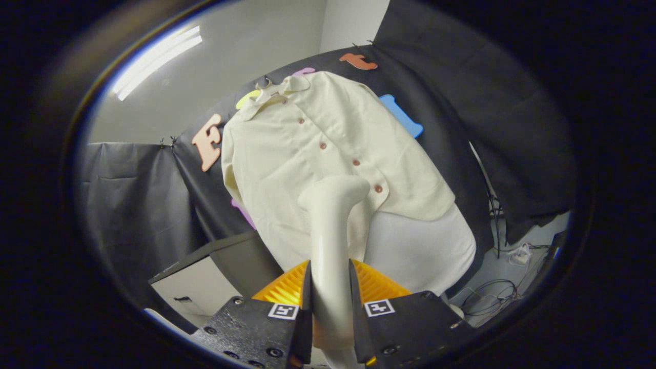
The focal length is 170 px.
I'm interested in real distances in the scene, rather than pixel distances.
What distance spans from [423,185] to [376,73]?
924mm

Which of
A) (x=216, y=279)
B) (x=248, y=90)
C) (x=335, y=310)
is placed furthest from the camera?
(x=248, y=90)

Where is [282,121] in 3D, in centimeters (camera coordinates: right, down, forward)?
(-12.1, -19.7, 36.6)

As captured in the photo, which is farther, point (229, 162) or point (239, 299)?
point (229, 162)

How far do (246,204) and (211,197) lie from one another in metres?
0.581

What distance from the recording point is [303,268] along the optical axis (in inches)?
4.75

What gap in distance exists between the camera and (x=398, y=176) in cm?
30.6

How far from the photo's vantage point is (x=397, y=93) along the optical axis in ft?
2.343

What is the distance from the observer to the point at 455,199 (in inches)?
24.85

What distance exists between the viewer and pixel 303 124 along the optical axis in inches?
14.08

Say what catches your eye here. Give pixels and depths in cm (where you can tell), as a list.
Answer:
- steamer (330, 225)
- shirt (318, 148): 33.9 cm

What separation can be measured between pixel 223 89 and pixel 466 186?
8.481 ft

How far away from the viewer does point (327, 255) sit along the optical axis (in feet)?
0.391

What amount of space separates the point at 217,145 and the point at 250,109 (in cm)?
52.1

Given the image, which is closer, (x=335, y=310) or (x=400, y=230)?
(x=335, y=310)

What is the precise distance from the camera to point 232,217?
70.9 centimetres

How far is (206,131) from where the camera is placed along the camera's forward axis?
726mm

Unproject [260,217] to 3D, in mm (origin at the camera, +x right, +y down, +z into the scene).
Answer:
(-146, 61, 317)
